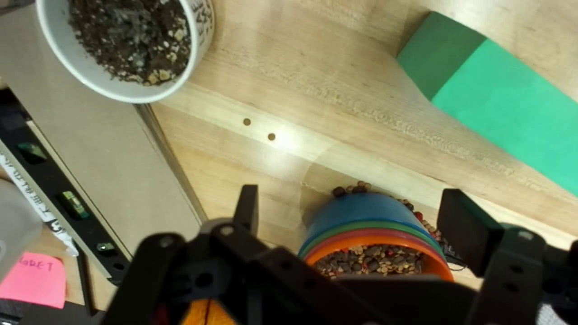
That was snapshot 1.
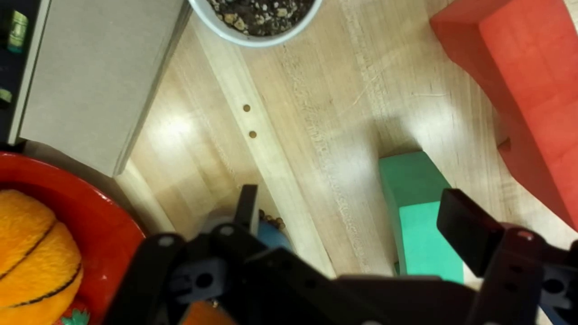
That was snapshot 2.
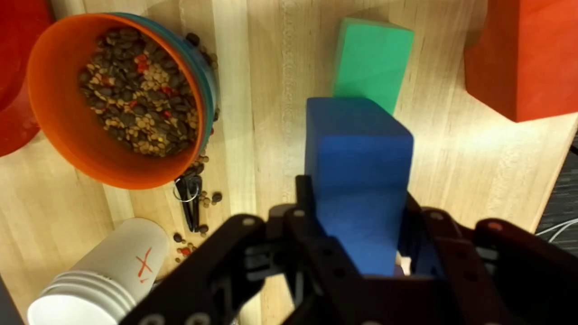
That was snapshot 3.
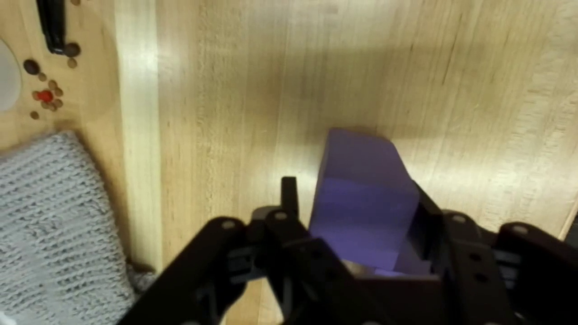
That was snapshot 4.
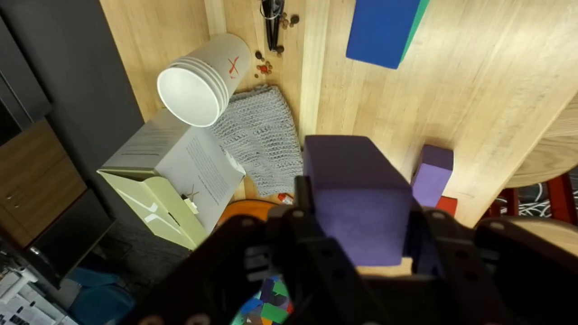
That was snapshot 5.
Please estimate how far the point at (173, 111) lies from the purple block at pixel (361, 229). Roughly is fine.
Best guess: 33 centimeters.
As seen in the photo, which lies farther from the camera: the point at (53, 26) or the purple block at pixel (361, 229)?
The farther one is the point at (53, 26).
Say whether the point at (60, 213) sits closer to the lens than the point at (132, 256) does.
Yes.
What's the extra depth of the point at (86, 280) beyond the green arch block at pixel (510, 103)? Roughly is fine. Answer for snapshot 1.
Estimated 21 centimeters.
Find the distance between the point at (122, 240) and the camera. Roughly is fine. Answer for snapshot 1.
Somewhere near 32 centimeters.
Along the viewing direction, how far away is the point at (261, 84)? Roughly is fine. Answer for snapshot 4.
Somewhere near 20 centimeters.
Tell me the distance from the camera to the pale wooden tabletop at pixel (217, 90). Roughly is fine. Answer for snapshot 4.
21 centimeters from the camera.
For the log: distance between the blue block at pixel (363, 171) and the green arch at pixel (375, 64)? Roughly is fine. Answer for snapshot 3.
About 8 centimeters, straight-line.
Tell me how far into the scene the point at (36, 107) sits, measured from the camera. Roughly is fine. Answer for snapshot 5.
The point at (36, 107) sits about 211 centimeters away.
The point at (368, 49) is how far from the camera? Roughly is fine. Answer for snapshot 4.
Somewhere near 18 centimeters.
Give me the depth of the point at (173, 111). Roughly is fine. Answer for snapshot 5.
40 centimeters or so.
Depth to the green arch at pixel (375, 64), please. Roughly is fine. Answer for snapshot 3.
Estimated at 18 centimeters.
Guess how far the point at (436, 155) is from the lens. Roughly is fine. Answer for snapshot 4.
Approximately 20 centimeters.
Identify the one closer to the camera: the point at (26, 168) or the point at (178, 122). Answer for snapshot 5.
The point at (178, 122) is nearer.
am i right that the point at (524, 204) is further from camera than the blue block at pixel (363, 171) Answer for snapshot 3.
Yes.
